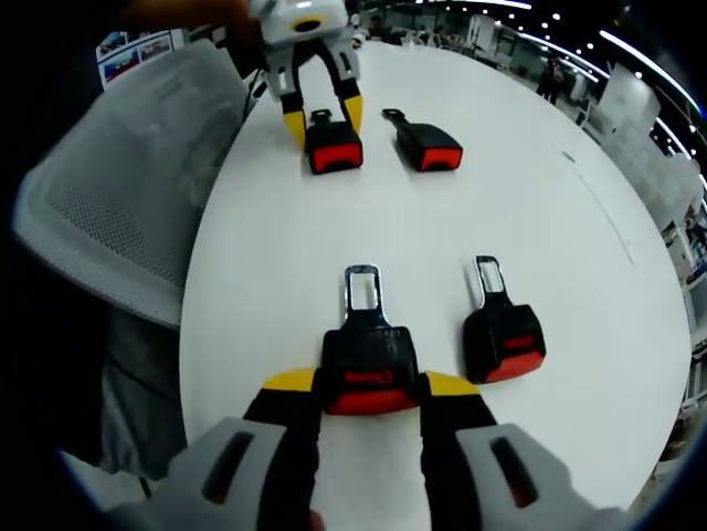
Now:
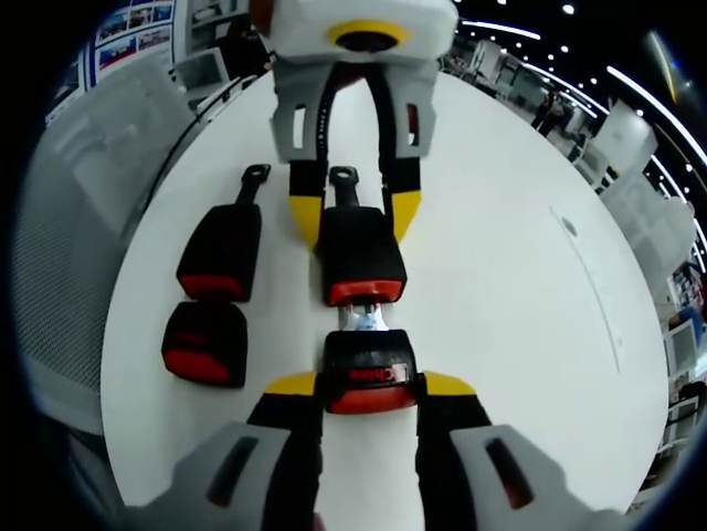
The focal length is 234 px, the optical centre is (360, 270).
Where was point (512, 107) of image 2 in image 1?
[513, 77]
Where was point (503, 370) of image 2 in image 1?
[534, 219]
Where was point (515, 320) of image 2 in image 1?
[533, 195]
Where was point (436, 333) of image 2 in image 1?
[482, 190]
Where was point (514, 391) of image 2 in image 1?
[546, 235]
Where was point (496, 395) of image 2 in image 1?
[534, 233]
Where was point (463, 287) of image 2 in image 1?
[491, 171]
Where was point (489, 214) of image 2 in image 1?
[500, 139]
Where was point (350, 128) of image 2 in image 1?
[385, 90]
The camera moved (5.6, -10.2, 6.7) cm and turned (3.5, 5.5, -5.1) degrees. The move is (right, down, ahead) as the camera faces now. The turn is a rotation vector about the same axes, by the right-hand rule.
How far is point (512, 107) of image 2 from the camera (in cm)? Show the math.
Same point in image 1: (513, 77)
Lens distortion: too large to triangulate
Estimated depth ≈ 350.9 cm
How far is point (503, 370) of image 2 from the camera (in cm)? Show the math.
Same point in image 1: (534, 219)
Lens distortion: too large to triangulate
Estimated depth ≈ 14.5 cm
